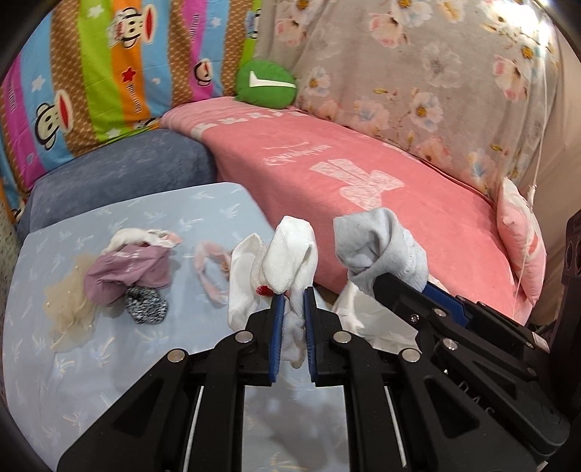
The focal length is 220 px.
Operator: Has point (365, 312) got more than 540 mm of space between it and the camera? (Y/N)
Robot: N
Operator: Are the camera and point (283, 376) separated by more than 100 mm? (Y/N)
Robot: Y
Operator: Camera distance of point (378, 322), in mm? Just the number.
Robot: 315
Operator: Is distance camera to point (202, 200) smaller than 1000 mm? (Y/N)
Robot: Y
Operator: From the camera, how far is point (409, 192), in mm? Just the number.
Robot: 592
